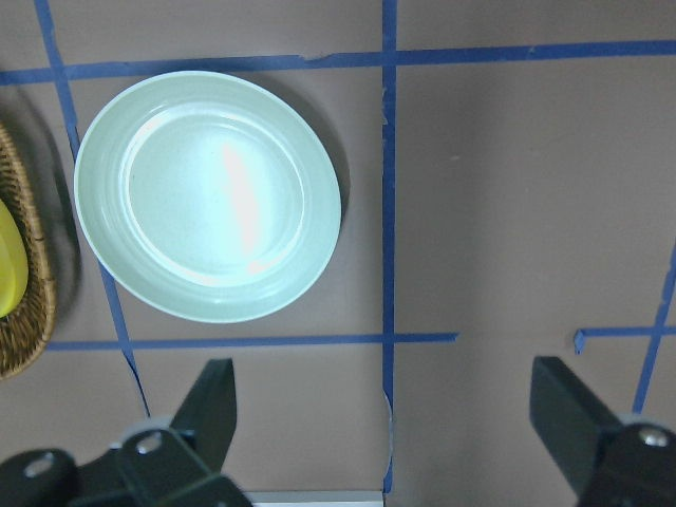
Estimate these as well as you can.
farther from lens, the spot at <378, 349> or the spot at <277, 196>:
the spot at <378, 349>
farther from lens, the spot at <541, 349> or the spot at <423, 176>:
the spot at <541, 349>
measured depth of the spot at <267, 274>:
0.40 metres
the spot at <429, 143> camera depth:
0.37 metres
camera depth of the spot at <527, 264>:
0.41 metres
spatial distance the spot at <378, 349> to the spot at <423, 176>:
0.16 metres
